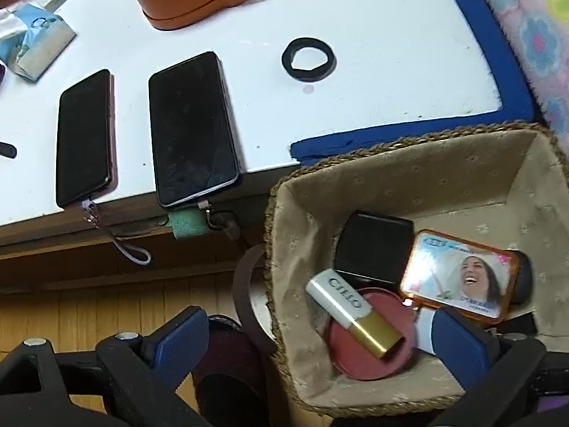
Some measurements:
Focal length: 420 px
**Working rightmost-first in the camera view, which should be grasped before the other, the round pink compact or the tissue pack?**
The round pink compact

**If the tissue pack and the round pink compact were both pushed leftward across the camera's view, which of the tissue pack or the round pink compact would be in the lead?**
The tissue pack

